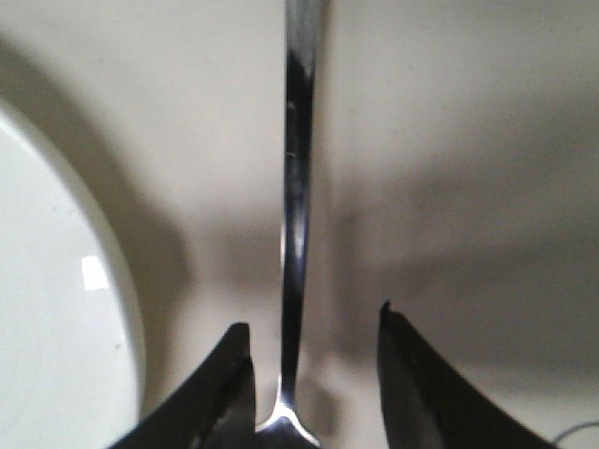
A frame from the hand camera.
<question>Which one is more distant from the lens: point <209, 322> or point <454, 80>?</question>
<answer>Probably point <209, 322>.</answer>
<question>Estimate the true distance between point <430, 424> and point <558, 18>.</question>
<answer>I get 92mm.</answer>
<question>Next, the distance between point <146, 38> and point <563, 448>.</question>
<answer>That's roughly 150mm.</answer>
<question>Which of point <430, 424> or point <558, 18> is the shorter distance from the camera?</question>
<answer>Looks like point <430, 424>.</answer>
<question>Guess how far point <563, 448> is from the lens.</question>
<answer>136mm or so.</answer>
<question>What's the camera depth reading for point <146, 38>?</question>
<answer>Around 129mm.</answer>
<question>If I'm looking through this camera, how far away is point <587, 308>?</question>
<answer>Around 127mm.</answer>
